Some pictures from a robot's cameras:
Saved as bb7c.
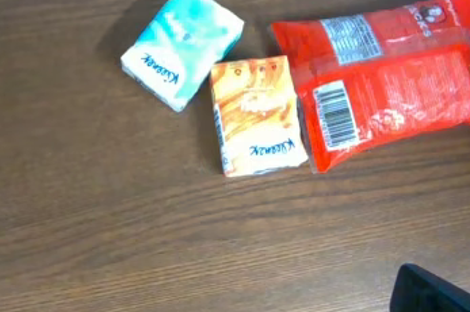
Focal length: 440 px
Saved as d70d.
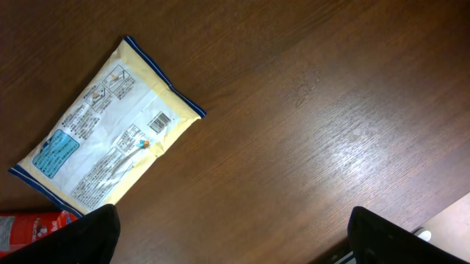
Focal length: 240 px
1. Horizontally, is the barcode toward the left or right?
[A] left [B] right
[A] left
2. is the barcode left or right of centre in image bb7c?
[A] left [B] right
[B] right
